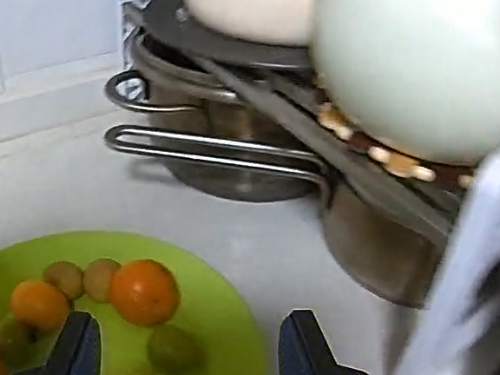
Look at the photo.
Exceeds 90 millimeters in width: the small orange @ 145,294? no
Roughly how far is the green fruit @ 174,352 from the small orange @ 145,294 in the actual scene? roughly 40 millimeters
